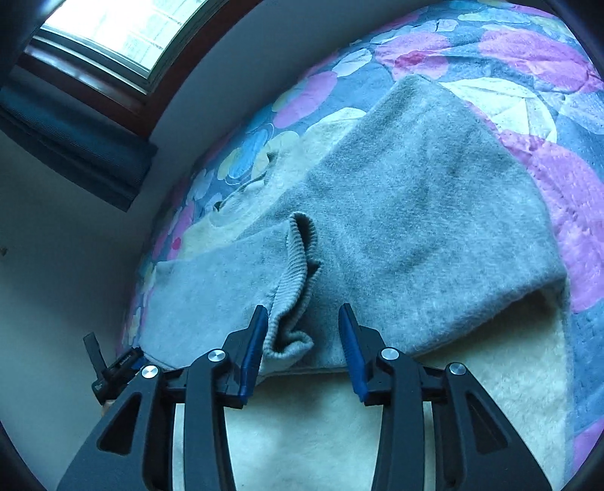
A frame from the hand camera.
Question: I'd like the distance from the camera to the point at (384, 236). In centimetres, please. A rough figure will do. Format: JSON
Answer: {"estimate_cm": 12}

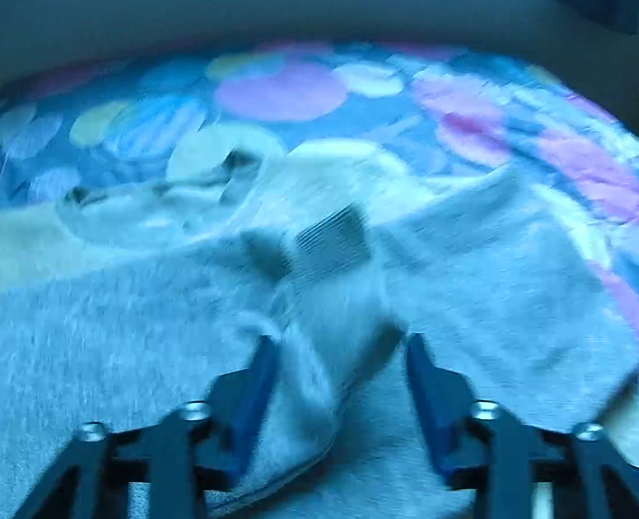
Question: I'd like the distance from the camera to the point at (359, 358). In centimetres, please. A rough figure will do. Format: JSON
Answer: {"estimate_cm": 13}

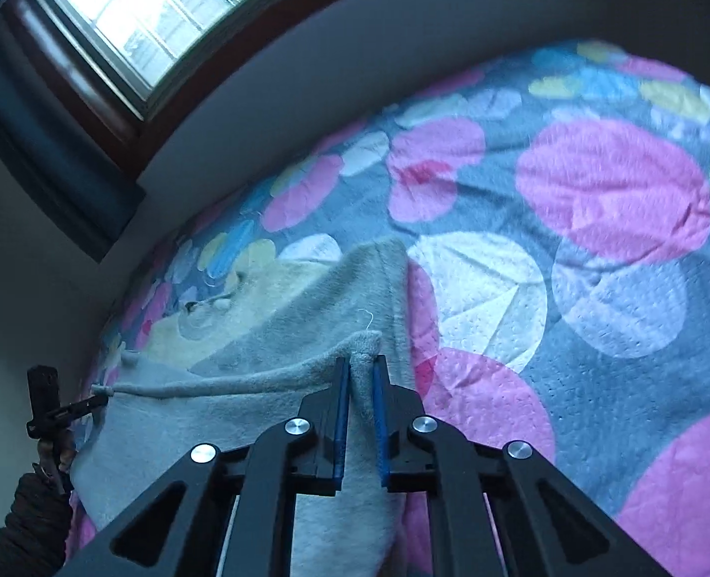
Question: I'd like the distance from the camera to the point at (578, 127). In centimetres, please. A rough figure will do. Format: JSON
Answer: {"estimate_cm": 19}

